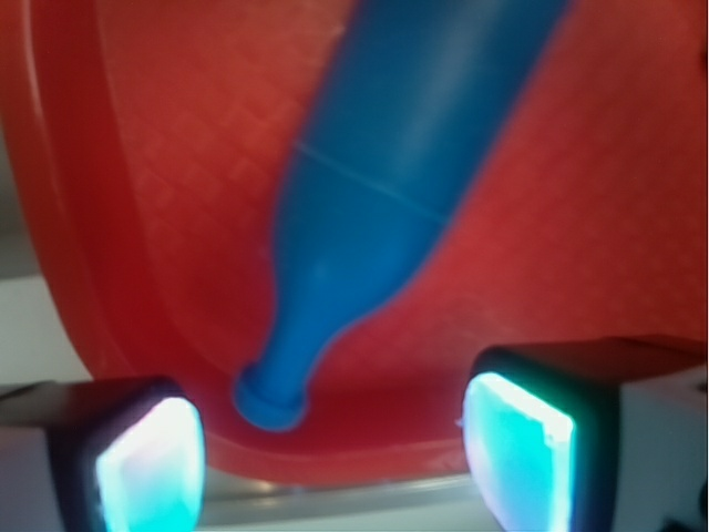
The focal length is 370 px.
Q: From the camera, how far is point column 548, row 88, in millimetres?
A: 85 millimetres
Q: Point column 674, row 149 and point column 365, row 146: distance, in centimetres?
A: 9.0 centimetres
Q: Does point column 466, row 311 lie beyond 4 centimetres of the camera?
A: yes
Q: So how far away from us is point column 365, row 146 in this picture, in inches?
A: 3.0 inches
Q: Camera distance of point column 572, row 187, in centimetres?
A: 9.4 centimetres
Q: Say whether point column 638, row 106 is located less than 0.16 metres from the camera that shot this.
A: yes
